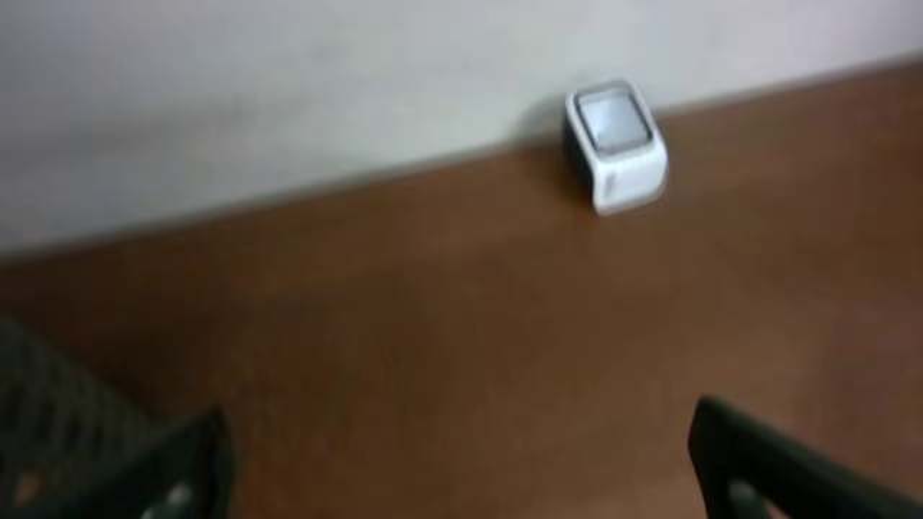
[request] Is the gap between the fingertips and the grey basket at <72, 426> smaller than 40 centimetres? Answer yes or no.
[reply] yes
